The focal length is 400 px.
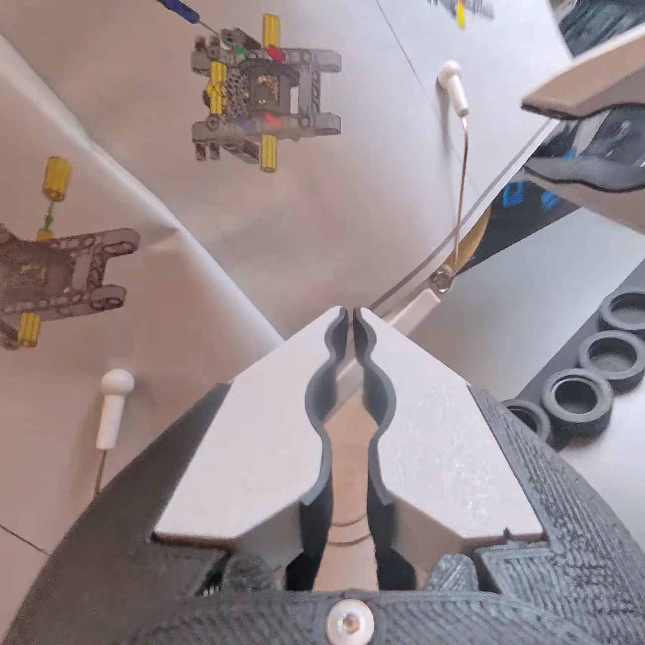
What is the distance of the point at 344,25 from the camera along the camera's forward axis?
160 millimetres

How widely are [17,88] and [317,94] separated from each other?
9.0 centimetres

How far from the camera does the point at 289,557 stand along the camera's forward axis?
0.072 m

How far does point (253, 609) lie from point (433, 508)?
3.2 centimetres

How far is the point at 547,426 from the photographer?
0.248 meters

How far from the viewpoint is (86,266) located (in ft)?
0.443

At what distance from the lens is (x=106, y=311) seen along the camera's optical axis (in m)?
0.139

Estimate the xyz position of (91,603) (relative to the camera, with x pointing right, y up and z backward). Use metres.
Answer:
(-0.031, -0.039, -0.056)

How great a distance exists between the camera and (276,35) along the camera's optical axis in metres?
0.149

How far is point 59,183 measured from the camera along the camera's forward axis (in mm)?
128

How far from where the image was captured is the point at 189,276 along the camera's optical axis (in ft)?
0.466

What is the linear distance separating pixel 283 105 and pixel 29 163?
81 millimetres

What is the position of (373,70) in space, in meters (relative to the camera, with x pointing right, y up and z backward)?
(0.022, 0.098, -0.165)

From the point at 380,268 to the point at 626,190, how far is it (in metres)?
0.087

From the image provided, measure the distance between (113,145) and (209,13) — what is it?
0.054 m

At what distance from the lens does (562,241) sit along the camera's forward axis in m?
0.368

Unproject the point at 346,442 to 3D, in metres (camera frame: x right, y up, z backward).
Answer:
(0.022, -0.100, -0.324)
